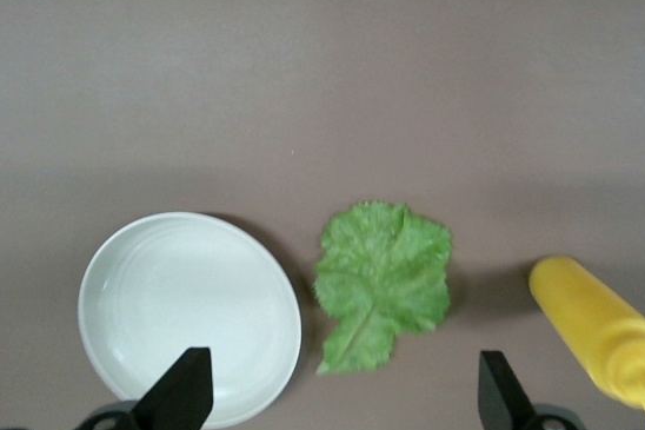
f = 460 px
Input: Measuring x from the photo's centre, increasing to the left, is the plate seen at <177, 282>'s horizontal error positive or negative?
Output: Positive.
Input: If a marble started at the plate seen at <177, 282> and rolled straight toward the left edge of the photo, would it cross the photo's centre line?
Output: No.
